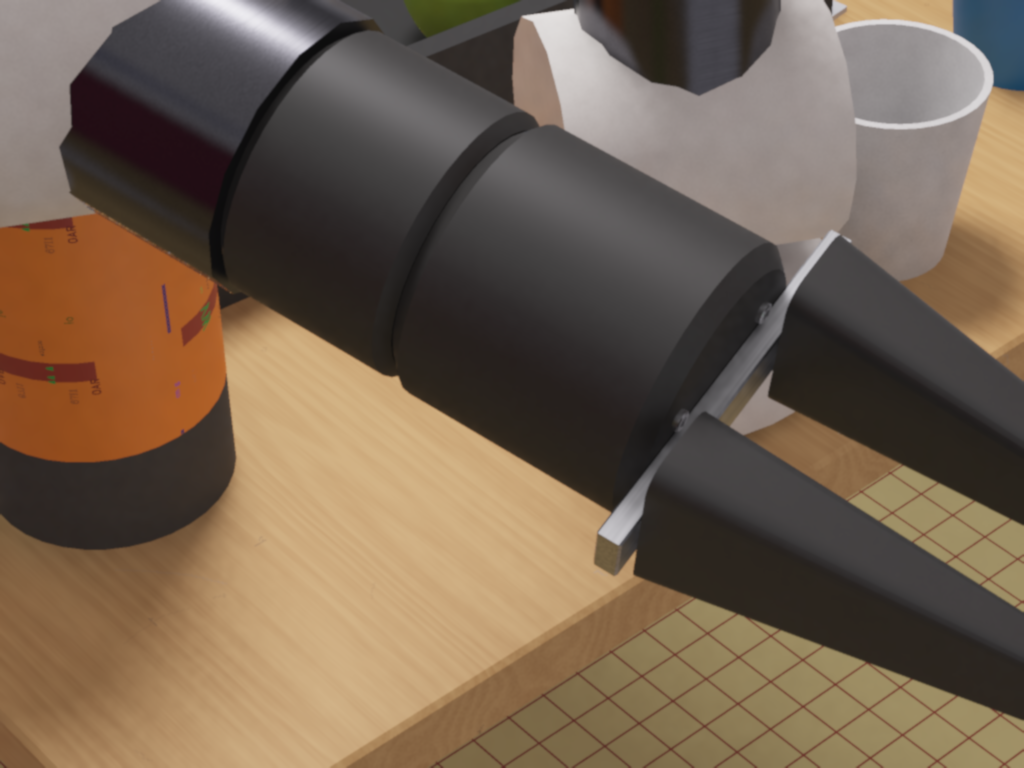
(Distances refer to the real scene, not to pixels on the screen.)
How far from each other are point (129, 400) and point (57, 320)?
0.04 m

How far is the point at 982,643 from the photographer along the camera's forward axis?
52.4 cm

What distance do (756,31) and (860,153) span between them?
0.345 feet

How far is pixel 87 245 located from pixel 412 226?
29.1 centimetres

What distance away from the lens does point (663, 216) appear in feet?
1.82

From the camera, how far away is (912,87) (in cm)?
101.9

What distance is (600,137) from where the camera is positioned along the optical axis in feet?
2.86

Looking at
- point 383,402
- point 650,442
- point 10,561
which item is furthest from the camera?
point 383,402

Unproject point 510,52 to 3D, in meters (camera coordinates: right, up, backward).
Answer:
(-0.001, 0.129, -1.029)

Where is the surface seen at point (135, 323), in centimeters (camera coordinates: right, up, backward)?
(-12.1, 1.9, -85.1)

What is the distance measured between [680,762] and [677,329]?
1.29m

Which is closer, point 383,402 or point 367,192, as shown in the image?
point 367,192

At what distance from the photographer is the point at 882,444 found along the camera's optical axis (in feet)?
1.89

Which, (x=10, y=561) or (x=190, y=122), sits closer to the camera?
(x=190, y=122)

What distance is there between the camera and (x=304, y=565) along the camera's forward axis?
2.945ft

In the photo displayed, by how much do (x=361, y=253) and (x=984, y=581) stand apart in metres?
1.43

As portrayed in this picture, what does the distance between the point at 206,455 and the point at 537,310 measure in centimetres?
37.9

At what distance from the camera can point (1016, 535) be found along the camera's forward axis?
1968mm

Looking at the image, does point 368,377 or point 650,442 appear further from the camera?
point 368,377

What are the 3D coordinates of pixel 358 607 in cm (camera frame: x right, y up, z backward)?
(-5.1, -7.4, -88.1)

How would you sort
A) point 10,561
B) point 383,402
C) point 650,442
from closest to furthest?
point 650,442, point 10,561, point 383,402

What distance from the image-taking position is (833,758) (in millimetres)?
1801

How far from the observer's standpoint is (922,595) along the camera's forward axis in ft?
1.73
